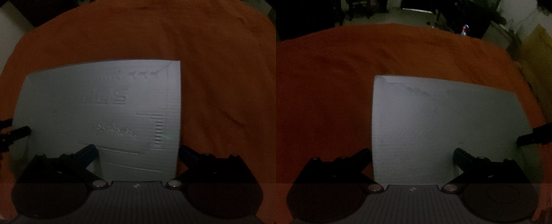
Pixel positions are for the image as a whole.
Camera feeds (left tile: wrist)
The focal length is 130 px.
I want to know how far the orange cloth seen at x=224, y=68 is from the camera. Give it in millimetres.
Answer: Depth: 185 mm.
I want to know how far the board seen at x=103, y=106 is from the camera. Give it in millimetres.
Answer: Depth: 128 mm.
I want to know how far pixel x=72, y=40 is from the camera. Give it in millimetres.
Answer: Depth: 288 mm.
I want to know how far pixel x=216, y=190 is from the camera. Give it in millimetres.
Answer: Depth: 44 mm.
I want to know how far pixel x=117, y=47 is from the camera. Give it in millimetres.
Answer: Depth: 242 mm.
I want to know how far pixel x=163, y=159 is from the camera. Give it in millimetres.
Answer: Depth: 113 mm.
